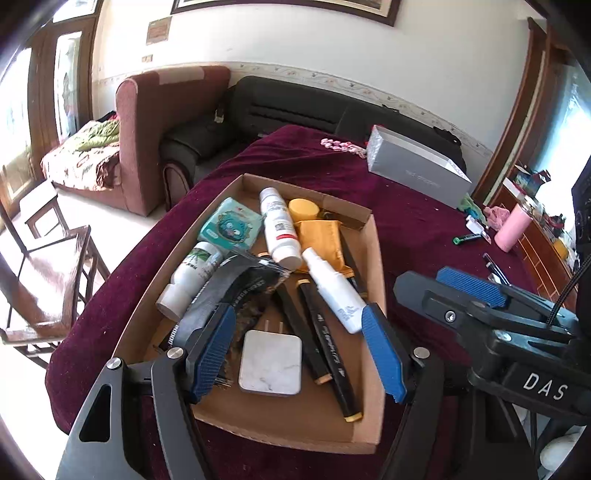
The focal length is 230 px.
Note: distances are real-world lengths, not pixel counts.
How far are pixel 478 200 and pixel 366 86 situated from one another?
124.4cm

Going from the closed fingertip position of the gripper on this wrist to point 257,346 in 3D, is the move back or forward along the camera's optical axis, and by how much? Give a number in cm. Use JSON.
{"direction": "forward", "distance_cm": 2.8}

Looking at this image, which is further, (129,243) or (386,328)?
(129,243)

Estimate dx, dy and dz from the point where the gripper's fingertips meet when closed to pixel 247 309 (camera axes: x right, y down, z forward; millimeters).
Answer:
(-41, 15, 54)

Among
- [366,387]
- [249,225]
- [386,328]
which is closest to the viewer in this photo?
[386,328]

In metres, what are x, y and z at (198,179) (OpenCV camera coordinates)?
(-0.547, -0.391, 1.136)

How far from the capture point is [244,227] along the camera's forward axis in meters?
0.254

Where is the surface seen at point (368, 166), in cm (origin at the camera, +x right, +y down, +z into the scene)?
(18.7, -21.7, 54.1)

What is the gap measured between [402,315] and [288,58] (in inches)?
71.07

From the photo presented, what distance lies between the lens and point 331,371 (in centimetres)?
16.8

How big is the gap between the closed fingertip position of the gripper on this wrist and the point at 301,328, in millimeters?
68

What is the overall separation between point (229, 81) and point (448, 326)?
79.34 inches

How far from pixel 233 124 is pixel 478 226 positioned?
1.501 m

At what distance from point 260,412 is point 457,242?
46.6 cm

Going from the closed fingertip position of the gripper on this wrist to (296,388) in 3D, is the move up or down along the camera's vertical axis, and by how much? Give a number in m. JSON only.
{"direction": "down", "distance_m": 0.066}

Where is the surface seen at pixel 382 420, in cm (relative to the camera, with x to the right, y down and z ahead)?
(6.3, 12.6, 12.3)

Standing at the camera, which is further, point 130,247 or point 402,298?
point 130,247

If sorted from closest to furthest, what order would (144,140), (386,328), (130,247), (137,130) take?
(386,328)
(137,130)
(144,140)
(130,247)

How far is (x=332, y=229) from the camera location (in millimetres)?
267

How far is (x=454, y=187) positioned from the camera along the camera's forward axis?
1.572ft

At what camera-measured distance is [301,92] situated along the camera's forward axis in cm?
126.2

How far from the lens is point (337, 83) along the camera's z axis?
51.85 inches

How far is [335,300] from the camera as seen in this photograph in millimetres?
206

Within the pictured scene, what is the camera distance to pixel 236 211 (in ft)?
0.849

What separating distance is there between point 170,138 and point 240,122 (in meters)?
0.515

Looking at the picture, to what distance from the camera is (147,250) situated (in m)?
0.219

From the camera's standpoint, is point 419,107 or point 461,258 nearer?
point 461,258
